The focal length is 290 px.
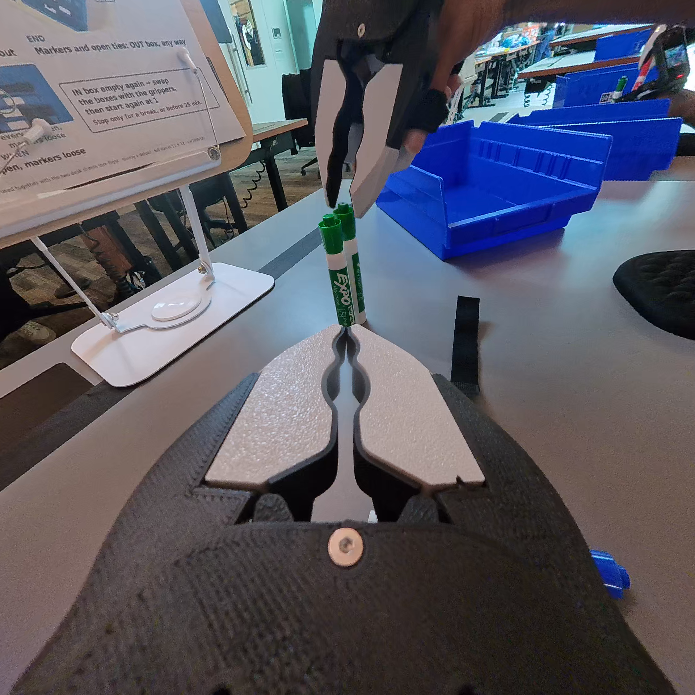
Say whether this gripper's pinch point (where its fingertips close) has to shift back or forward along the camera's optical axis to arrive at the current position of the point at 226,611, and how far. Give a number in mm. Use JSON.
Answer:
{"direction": "back", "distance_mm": 102}

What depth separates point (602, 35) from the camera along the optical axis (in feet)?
6.802

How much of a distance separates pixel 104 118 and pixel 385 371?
0.335m

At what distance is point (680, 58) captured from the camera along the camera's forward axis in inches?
24.60

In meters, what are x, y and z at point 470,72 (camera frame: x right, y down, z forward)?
(1.124, -2.510, 2.659)

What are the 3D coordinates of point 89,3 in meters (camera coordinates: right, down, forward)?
(-0.209, -0.279, 0.236)

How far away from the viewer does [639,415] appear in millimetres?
202

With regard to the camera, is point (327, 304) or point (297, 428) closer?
point (297, 428)

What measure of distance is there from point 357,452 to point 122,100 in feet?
1.193

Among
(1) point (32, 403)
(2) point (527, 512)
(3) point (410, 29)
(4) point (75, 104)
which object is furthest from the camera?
(1) point (32, 403)

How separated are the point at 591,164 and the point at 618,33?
2677 millimetres

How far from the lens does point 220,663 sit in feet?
0.126

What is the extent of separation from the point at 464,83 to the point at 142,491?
3.723 meters

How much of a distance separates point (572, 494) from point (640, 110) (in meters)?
0.878

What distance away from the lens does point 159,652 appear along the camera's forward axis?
3.9cm

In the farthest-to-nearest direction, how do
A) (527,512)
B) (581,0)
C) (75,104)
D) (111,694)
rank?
1. (75,104)
2. (581,0)
3. (527,512)
4. (111,694)

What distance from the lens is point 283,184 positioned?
149.10 inches

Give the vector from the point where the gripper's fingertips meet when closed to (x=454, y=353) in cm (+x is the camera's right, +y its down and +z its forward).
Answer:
(9.7, 1.4, 11.9)

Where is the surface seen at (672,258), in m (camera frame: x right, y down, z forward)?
(0.323, -0.088, 0.290)

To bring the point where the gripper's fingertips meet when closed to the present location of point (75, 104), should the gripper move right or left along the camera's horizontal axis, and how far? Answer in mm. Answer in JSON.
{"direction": "left", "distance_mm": 219}

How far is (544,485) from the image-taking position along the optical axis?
64mm

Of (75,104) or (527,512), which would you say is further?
(75,104)

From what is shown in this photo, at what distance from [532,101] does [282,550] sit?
11.123 ft

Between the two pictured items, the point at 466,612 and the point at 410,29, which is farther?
the point at 410,29

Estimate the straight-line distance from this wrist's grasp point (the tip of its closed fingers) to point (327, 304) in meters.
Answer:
0.215

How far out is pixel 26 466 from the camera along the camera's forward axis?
0.798 feet

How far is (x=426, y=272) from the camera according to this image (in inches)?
14.72
